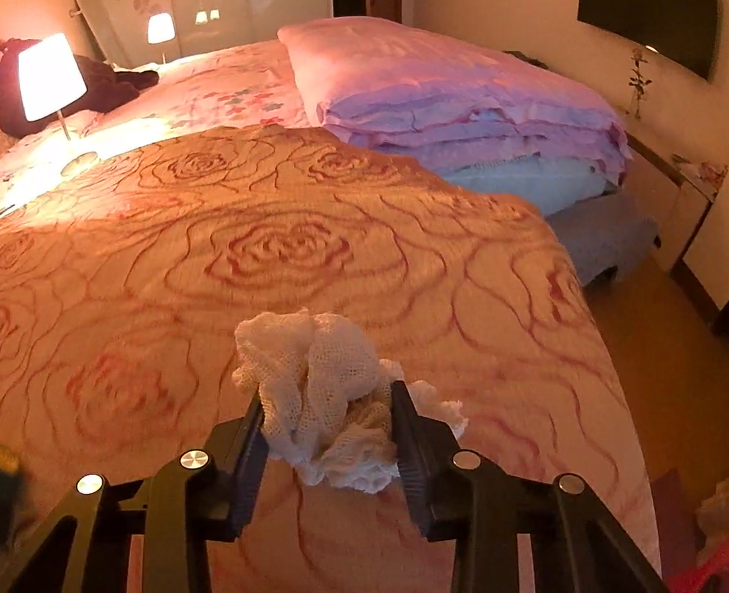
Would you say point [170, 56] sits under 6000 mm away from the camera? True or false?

true

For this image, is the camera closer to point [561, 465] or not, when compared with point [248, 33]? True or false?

true

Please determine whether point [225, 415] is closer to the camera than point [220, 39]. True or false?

true

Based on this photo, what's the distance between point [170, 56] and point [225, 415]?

3688 mm

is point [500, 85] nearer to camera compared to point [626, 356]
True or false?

true

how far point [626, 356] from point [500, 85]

813 mm

